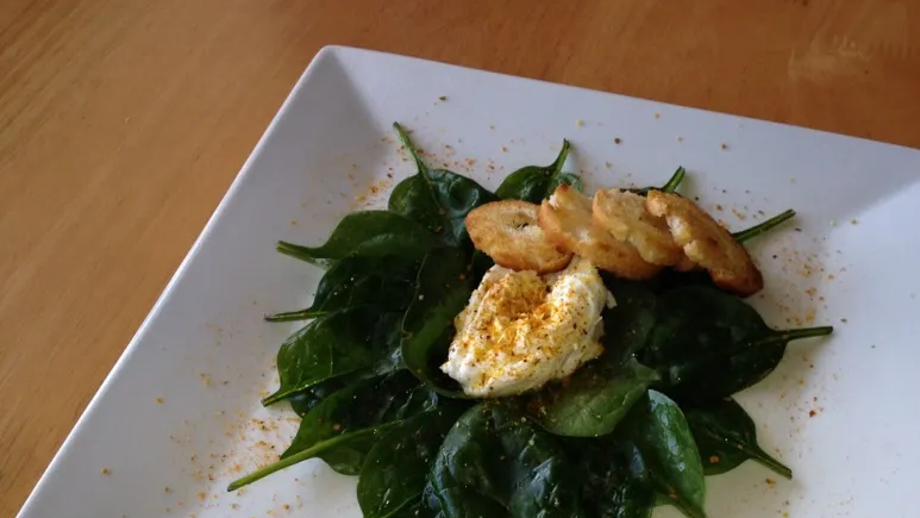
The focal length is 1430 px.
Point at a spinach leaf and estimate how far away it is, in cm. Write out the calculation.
Position in the image: (357, 437)
Edges: (226, 487), (455, 401)
Span in pixels = √((455 - 226)² + (487 - 401)²) = 245 px
Actual span ≈ 8.1 cm
Depth = focal length · actual span / span in pixels = 1430 · 8.1 / 245 = 47.3 cm
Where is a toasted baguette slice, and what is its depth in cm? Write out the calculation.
Position in the image: (589, 236)
Edges: (545, 201), (649, 278)
Span in pixels = √((649 - 545)² + (278 - 201)²) = 129 px
Actual span ≈ 4.4 cm
Depth = focal length · actual span / span in pixels = 1430 · 4.4 / 129 = 48.8 cm
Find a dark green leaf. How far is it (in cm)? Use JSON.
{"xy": [506, 494], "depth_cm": 46.4}
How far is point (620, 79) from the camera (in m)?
0.612
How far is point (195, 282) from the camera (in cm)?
51.0
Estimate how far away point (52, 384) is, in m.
0.520
